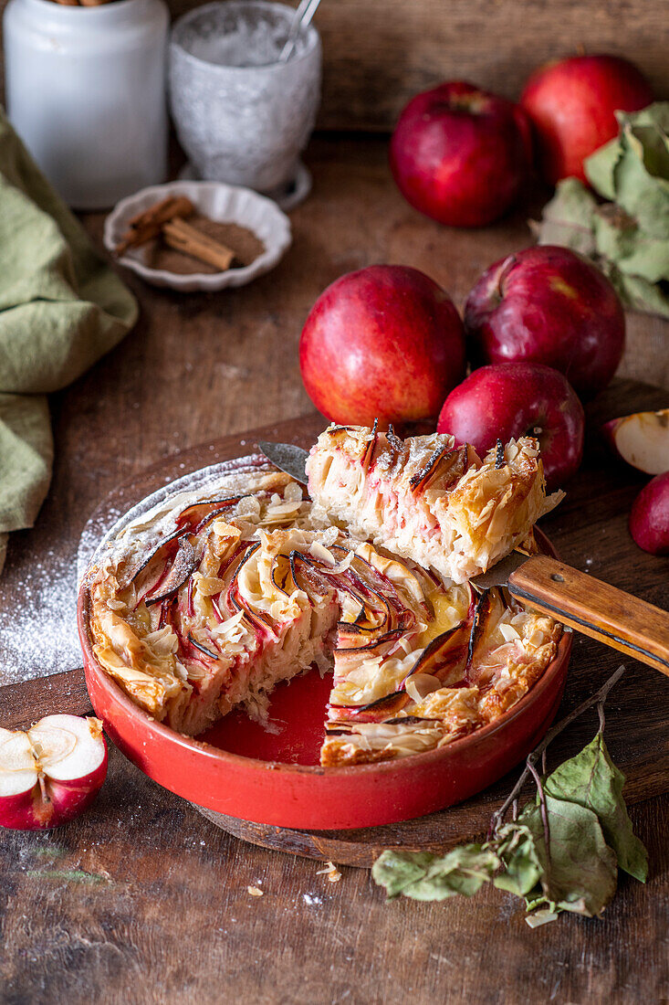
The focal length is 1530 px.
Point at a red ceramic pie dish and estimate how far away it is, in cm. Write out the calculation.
Pixel: (310, 779)
Edge pixels: (109, 735), (519, 759)
Apparent size = sqrt((519 - 109)^2 + (759 - 735)^2) = 411 px
True size ≈ 16.9 cm
Distance = focal length * true size / apparent size = 1530 * 16.9 / 411 = 62.9 cm
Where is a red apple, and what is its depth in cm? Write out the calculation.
Pixel: (381, 345)
Edge pixels: (308, 388), (454, 308)
Apparent size = sqrt((454 - 308)^2 + (388 - 308)^2) = 166 px
True size ≈ 8.6 cm
Distance = focal length * true size / apparent size = 1530 * 8.6 / 166 = 79.3 cm
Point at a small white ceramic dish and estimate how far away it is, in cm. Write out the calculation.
Pixel: (214, 209)
Edge pixels: (106, 231), (288, 231)
Apparent size = 288 - 106 = 182 px
True size ≈ 11.8 cm
Distance = focal length * true size / apparent size = 1530 * 11.8 / 182 = 99.2 cm
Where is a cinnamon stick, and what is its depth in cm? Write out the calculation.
Pixel: (153, 221)
Edge pixels: (116, 249), (187, 198)
Apparent size = sqrt((187 - 116)^2 + (249 - 198)^2) = 87 px
True size ≈ 5.6 cm
Distance = focal length * true size / apparent size = 1530 * 5.6 / 87 = 98.5 cm
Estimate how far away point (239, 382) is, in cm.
89.7
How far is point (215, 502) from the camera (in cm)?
72.0
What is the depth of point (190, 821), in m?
0.656
